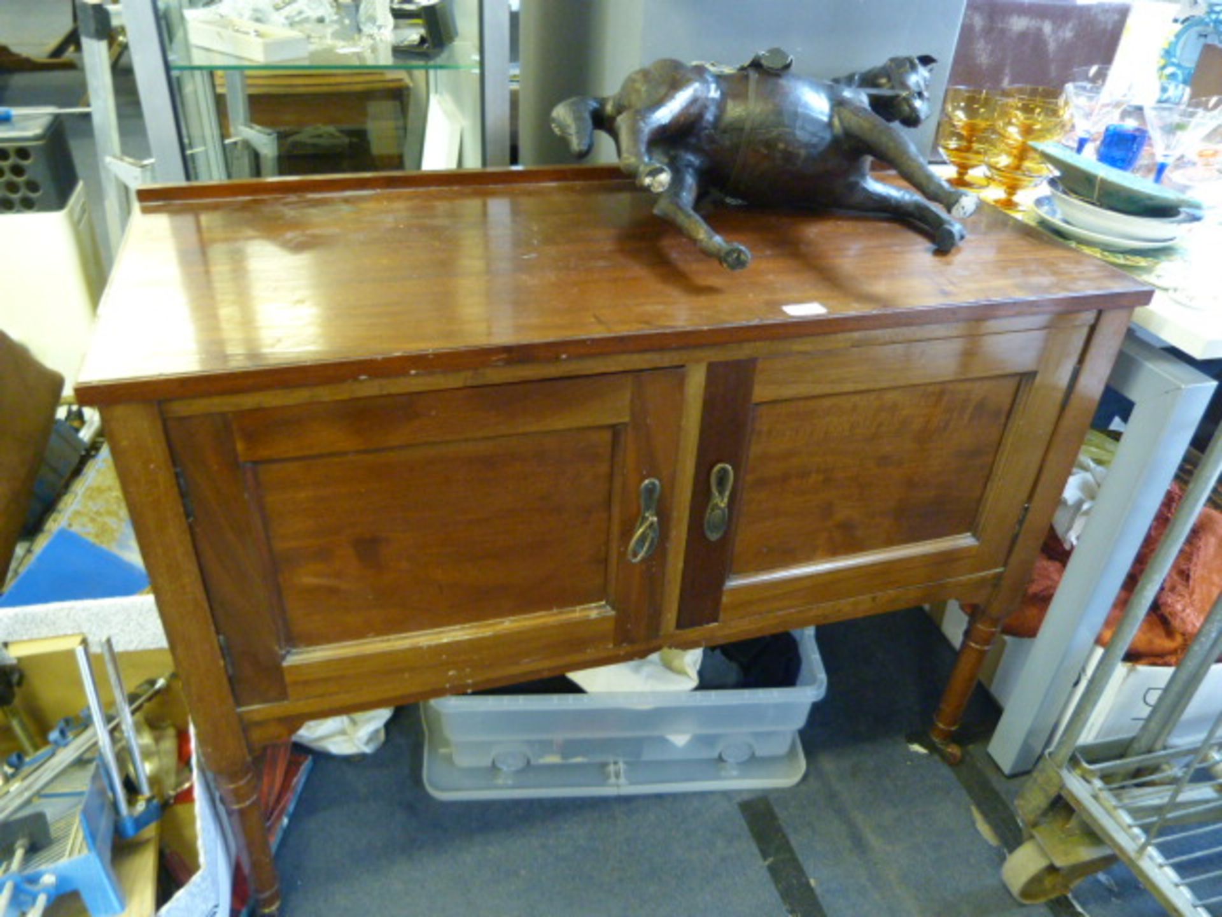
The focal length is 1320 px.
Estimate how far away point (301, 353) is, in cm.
122.7
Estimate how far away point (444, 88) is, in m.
1.806
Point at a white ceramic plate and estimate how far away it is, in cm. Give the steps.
Location: (1118, 219)
Edge pixels: (1053, 199), (1182, 232)
Size in the image = sqrt((1182 - 1053)^2 + (232 - 199)^2) = 133 px
Physical size: about 16.5 cm
Distance = focal length * physical size / size in the image = 1320 * 16.5 / 133 = 163.8 cm
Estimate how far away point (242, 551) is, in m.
1.304
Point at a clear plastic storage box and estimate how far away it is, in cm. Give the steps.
Location: (622, 741)
Edge pixels: (428, 756), (806, 719)
Size in the image = sqrt((806 - 428)^2 + (756 - 719)^2) = 380 px
Physical size: about 52.2 cm
Distance = focal length * physical size / size in the image = 1320 * 52.2 / 380 = 181.3 cm
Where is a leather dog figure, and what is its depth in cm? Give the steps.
Location: (771, 143)
Edge pixels: (551, 121), (977, 202)
Size in the image = sqrt((977 - 551)^2 + (202 - 121)^2) = 434 px
Physical size: about 48.9 cm
Distance = focal length * physical size / size in the image = 1320 * 48.9 / 434 = 148.7 cm
